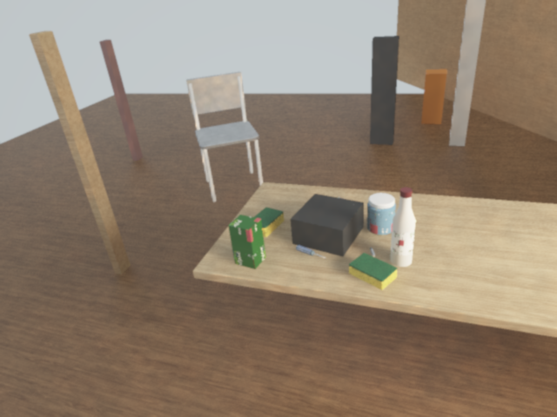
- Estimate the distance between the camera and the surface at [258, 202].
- 1.58 metres.
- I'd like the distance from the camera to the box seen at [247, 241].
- 1.18 metres.
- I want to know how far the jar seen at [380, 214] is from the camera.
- 1.28 metres.
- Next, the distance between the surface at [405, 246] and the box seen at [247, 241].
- 0.44 metres.
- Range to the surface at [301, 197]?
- 1.58 metres.
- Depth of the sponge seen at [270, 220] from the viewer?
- 1.38 metres.
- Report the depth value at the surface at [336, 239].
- 1.22 metres.
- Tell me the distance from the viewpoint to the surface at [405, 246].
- 1.14 metres.
